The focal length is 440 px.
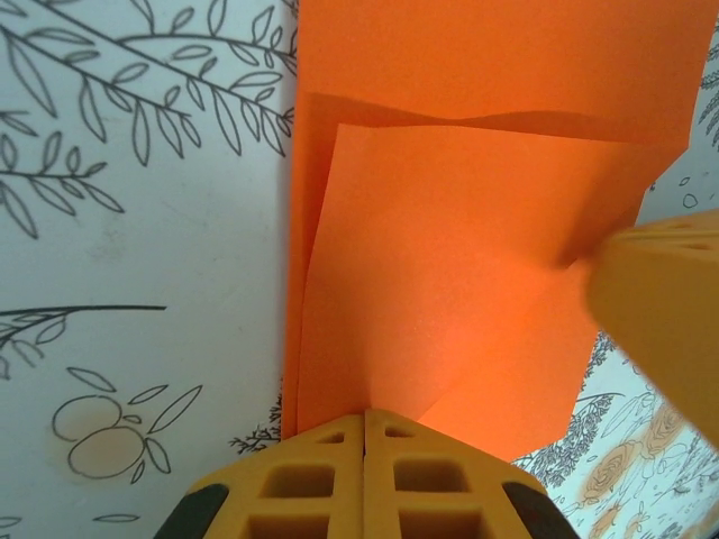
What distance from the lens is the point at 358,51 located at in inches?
2.50

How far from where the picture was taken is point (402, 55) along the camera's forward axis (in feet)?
0.219

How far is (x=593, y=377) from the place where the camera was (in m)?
0.137

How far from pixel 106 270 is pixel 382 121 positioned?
45 millimetres

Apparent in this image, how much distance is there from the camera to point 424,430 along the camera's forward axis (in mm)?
80

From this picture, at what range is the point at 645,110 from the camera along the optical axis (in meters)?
0.101

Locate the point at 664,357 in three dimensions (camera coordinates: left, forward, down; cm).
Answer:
(-5.4, 7.6, 1.5)

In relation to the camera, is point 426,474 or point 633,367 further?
point 633,367

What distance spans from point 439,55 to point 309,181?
0.029 m

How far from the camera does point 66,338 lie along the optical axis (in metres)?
0.059

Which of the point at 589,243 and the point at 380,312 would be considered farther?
the point at 589,243

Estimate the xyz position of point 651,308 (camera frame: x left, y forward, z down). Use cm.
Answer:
(-5.3, 7.8, 0.7)

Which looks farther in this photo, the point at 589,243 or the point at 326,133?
the point at 589,243

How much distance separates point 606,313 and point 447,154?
1.78 inches

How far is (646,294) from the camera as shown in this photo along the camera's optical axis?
7.9 cm

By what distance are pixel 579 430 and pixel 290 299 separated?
0.123 metres

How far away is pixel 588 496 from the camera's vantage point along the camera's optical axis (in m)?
0.172

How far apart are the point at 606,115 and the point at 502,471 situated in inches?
3.04

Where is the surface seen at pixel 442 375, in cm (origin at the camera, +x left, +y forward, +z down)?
(-1.9, 9.7, 2.3)

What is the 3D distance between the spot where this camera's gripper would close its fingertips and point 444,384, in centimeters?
2.1

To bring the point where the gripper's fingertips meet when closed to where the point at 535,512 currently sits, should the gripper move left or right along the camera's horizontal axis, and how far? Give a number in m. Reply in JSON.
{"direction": "right", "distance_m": 0.021}

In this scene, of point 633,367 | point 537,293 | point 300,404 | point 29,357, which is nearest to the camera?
point 29,357

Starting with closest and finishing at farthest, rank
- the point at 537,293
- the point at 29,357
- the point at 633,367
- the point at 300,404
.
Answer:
the point at 29,357
the point at 300,404
the point at 537,293
the point at 633,367

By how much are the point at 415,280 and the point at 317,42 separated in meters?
0.043

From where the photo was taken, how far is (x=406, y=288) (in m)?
0.082

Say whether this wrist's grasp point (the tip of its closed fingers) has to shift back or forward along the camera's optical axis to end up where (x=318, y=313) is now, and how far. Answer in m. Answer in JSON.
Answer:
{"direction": "back", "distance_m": 0.017}

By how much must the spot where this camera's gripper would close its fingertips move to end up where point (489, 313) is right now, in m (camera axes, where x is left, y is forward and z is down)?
(-0.028, 0.004, -0.025)
